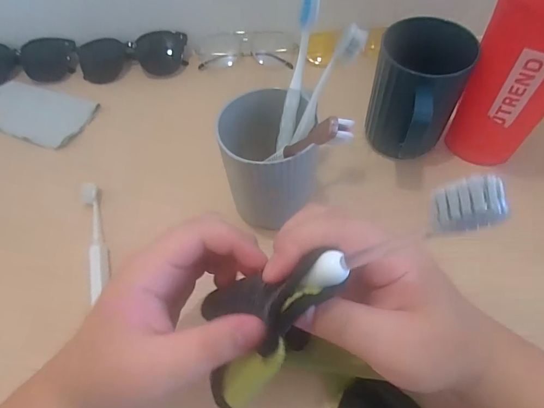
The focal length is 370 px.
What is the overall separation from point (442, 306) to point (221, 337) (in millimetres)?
111

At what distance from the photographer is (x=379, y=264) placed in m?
0.186

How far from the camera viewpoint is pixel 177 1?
37.37 inches

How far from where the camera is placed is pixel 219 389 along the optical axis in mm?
204

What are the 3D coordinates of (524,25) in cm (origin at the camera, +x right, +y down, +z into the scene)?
(18.1, -12.7, 26.3)

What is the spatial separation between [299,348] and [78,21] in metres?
0.829

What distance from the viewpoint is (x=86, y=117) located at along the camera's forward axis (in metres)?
0.431

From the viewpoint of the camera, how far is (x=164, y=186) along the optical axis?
48.5cm

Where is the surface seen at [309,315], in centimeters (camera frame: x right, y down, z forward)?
(1.8, 5.4, 17.9)

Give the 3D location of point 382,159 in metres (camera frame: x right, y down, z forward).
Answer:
(0.116, -0.047, 0.386)

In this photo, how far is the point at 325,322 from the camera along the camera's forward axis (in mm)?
177

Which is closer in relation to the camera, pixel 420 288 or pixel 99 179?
pixel 420 288

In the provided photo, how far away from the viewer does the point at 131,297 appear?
18.7 cm

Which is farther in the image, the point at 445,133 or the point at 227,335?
the point at 445,133

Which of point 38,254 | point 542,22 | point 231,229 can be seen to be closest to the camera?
point 231,229

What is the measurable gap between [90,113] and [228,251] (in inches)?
12.93

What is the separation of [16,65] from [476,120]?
0.543m

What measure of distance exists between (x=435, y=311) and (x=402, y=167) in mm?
226

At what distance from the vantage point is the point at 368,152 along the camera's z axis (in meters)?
0.393

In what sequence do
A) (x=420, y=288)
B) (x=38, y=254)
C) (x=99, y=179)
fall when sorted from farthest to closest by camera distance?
(x=38, y=254) → (x=99, y=179) → (x=420, y=288)

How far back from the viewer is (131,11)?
2.875ft

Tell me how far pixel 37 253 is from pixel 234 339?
2.089 feet

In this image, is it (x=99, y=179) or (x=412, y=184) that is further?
(x=99, y=179)
